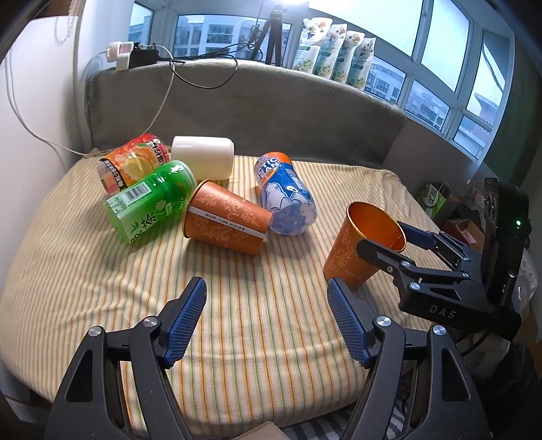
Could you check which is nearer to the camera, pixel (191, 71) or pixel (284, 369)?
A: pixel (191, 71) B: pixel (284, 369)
B

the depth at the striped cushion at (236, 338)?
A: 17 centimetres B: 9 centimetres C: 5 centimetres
A

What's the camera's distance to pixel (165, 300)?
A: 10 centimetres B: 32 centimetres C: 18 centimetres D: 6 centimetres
C

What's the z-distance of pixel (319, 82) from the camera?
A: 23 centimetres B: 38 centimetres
B

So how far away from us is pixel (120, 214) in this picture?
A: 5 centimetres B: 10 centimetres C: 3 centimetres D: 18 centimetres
D

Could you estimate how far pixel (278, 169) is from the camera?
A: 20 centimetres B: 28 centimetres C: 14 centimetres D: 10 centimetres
B

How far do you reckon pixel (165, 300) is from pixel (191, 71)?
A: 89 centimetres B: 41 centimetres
B

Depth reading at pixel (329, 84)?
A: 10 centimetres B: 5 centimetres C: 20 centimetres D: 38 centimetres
D

